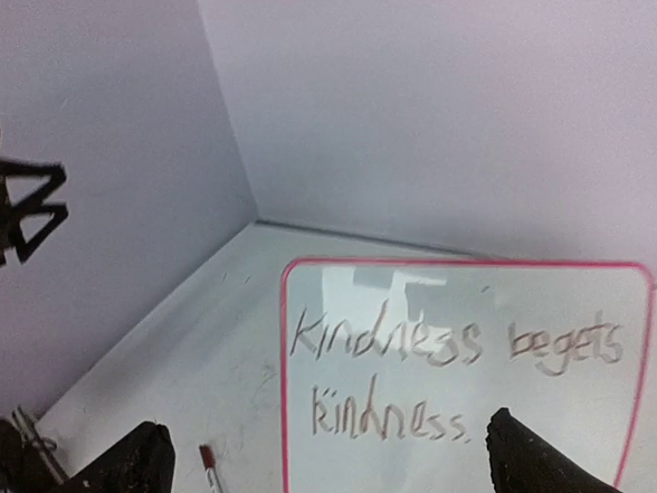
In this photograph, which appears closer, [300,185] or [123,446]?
[123,446]

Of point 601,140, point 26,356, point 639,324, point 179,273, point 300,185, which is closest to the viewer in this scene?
point 639,324

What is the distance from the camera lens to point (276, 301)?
0.711 meters

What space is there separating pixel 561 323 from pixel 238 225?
0.826 m

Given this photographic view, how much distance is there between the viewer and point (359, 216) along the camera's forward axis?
0.856 m

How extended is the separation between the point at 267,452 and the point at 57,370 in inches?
18.19

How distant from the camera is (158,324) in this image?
0.712m

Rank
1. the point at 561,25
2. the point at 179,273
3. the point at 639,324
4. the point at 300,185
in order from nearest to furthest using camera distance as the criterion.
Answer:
the point at 639,324
the point at 561,25
the point at 179,273
the point at 300,185

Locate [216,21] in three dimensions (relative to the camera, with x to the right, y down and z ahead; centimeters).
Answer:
(-24.8, -50.1, 73.4)

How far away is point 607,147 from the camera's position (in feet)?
1.618

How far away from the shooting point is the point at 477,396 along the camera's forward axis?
30.2cm

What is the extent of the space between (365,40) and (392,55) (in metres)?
0.056

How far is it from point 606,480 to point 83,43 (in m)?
0.980

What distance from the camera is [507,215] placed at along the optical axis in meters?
0.662

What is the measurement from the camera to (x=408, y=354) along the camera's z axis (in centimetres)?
32.0

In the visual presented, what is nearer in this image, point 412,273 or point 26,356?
point 412,273

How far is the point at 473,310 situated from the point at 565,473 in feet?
0.829

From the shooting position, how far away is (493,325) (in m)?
0.298

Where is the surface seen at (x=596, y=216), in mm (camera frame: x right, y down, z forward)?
(469, -55, 563)

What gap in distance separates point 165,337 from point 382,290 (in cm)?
51.8

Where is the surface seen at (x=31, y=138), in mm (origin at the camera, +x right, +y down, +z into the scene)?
(-504, -187, 503)

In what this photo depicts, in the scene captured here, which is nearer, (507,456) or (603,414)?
(507,456)

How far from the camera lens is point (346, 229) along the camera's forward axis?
2.938 feet
